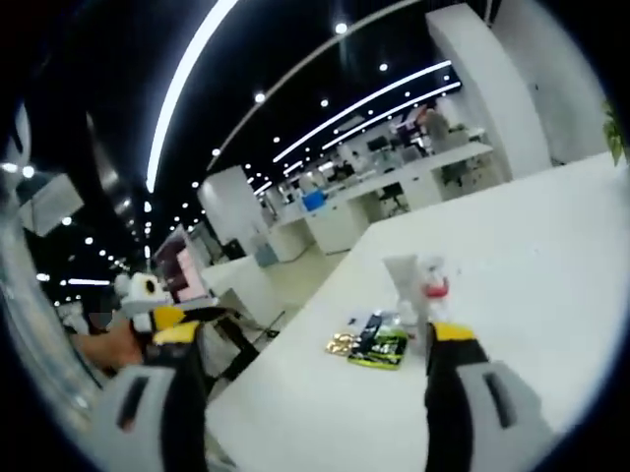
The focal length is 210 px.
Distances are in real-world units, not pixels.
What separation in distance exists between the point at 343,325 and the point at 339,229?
242.4 cm

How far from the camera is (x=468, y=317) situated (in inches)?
11.40

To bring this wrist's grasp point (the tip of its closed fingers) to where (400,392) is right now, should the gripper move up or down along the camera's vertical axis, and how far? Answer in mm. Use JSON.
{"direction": "down", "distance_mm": 198}

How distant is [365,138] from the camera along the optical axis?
5.29m

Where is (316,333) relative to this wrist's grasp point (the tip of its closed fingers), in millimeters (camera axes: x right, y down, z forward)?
(-9, 205, 369)

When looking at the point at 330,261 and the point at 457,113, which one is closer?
the point at 330,261

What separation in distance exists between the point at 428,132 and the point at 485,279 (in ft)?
11.13

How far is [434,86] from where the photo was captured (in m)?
3.87

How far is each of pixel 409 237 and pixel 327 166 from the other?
502.0 cm

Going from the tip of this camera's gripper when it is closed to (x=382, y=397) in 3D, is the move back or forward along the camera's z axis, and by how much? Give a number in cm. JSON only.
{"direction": "forward", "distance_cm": 11.5}

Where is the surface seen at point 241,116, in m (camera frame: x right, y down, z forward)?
(-1.240, -1.987, 2.891)

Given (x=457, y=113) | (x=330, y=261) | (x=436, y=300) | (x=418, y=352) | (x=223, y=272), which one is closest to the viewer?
(x=436, y=300)

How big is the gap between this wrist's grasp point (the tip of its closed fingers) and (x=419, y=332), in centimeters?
23.2

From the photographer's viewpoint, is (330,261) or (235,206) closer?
(330,261)

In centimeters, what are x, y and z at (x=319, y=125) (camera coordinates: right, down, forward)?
(9.9, -280.0, 475.2)

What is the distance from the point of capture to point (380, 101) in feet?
16.00

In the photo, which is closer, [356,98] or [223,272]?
[223,272]

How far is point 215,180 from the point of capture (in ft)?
13.81

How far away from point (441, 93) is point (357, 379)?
6.49 m

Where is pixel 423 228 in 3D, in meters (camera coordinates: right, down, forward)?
(0.431, -0.024, 0.741)

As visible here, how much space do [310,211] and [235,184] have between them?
2462 millimetres

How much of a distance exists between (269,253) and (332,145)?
345.1 cm

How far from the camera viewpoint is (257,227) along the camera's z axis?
4.60m

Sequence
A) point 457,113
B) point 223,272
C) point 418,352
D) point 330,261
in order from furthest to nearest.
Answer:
point 457,113, point 330,261, point 223,272, point 418,352

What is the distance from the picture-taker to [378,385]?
270 mm

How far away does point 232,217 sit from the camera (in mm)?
4318

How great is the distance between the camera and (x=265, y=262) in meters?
4.30
